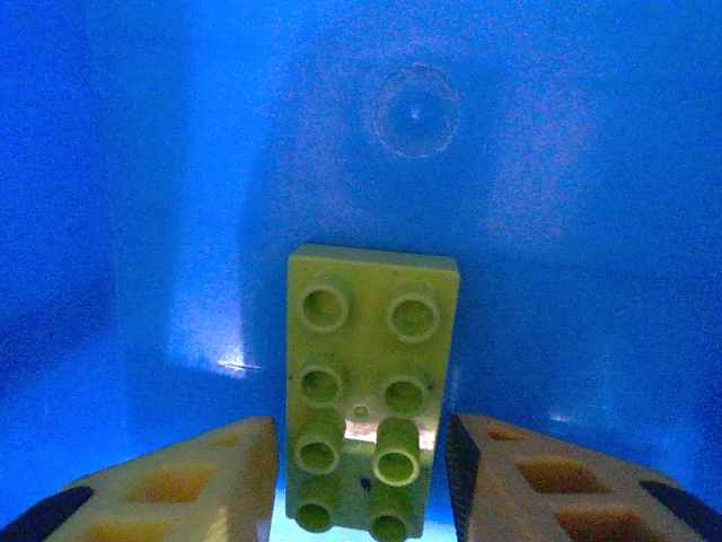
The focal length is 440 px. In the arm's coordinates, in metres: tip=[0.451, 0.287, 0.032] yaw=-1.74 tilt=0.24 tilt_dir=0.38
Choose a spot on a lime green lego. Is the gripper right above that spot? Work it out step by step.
Lime green lego: at (367, 384)
Spot straight below the gripper: (362, 439)
Gap right in the picture: about 0.001 m
Gap up in the picture: about 0.014 m
Picture right, in the arm's axes = (cos(yaw), sin(yaw)) = (cos(-1.74), sin(-1.74)) = (-0.168, -0.986)
Picture up, in the arm's axes = (-sin(yaw), cos(yaw)) = (0.986, -0.168)
Move = gap right * picture right + gap up * picture up = 0.001 * (-0.168, -0.986) + 0.014 * (0.986, -0.168) = (0.014, -0.003) m
New position = tip + move = (0.451, 0.287) + (0.014, -0.003) = (0.465, 0.284) m
Distance to move = sqrt(0.014^2 + (-0.003)^2) = 0.014 m
Lined up (within 0.02 m)? 0.014 < 0.02, so yes
